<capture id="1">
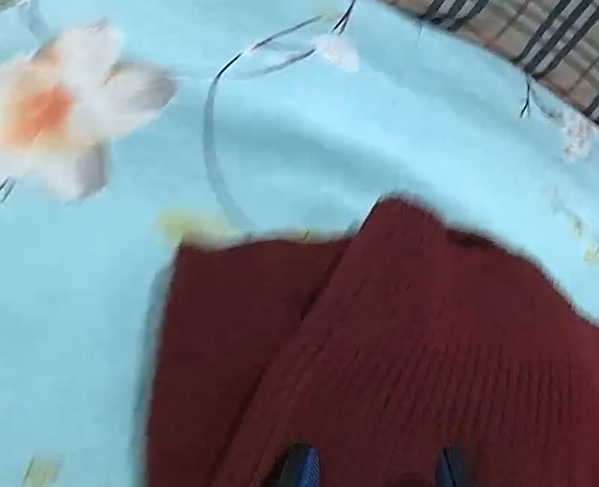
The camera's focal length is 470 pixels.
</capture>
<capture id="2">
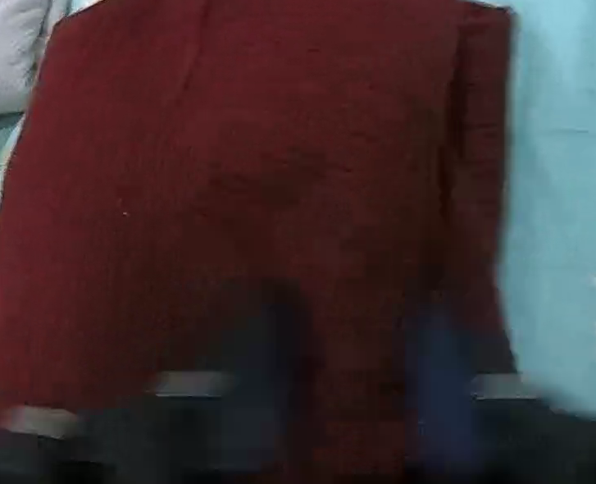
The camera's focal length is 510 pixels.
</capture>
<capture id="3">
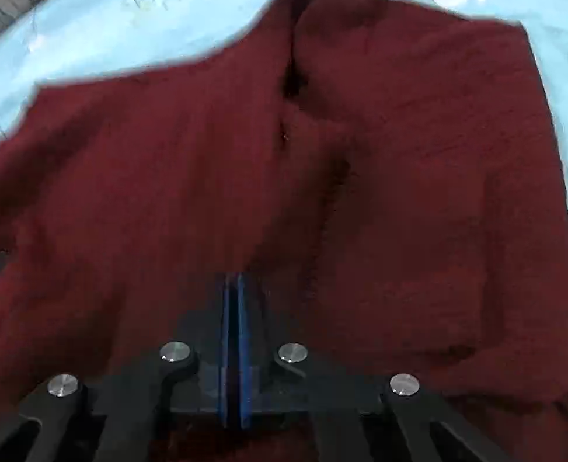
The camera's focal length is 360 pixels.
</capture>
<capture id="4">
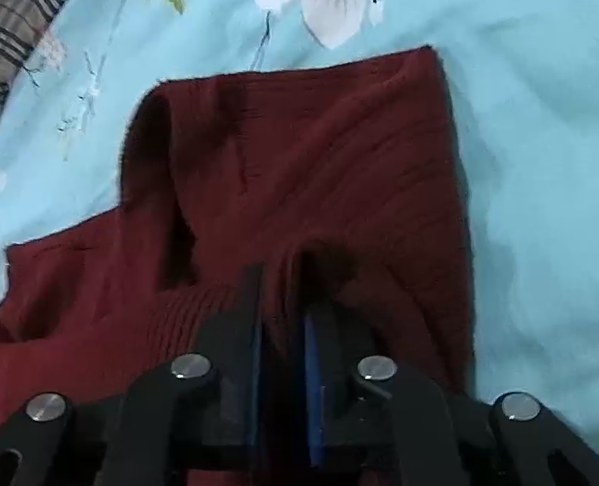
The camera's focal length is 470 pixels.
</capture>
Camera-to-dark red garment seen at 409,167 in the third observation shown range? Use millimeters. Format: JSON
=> {"answer_mm": 143}
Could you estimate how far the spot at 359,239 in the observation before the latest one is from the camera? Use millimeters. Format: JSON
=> {"answer_mm": 142}
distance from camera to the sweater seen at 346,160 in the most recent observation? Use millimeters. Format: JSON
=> {"answer_mm": 132}
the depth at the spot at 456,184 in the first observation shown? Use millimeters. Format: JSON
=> {"answer_mm": 255}
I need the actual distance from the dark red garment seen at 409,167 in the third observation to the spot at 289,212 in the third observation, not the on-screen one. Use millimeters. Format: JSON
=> {"answer_mm": 54}
